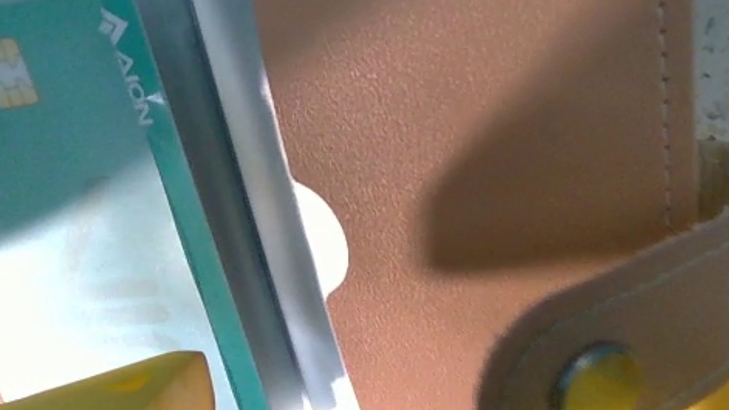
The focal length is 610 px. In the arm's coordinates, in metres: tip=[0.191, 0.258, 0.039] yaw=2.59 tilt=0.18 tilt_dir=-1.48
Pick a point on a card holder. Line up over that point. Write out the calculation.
Card holder: pixel (443, 42)
Where the gripper would land: (415, 382)
Offset right in the image ≈ 0.004 m
Offset up in the image ≈ 0.052 m
Image right, in the arm's axes = (cos(yaw), sin(yaw)) = (cos(2.59), sin(2.59)) = (-0.852, 0.524)
Image up, in the arm's axes = (-sin(yaw), cos(yaw)) = (-0.524, -0.852)
Move = offset right × image right + offset up × image up = 0.004 × (-0.852, 0.524) + 0.052 × (-0.524, -0.852) = (-0.031, -0.042) m
Goal = tip + move = (0.191, 0.258) + (-0.031, -0.042) = (0.160, 0.216) m
Length of the move = √((-0.031)² + (-0.042)²) = 0.052 m
Lined up to begin with (within 0.02 m)? 0.052 ≥ 0.02, so no
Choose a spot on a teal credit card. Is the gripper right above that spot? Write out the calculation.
Teal credit card: pixel (37, 101)
Where the gripper would land: (415, 382)
Offset right in the image ≈ -0.063 m
Offset up in the image ≈ 0.041 m
Image right, in the arm's axes = (cos(yaw), sin(yaw)) = (cos(2.59), sin(2.59)) = (-0.852, 0.524)
Image up, in the arm's axes = (-sin(yaw), cos(yaw)) = (-0.524, -0.852)
Move = offset right × image right + offset up × image up = -0.063 × (-0.852, 0.524) + 0.041 × (-0.524, -0.852) = (0.032, -0.068) m
Goal = tip + move = (0.191, 0.258) + (0.032, -0.068) = (0.223, 0.190) m
Length of the move = √(0.032² + (-0.068)²) = 0.075 m
Lined up (within 0.02 m)? 0.075 ≥ 0.02, so no
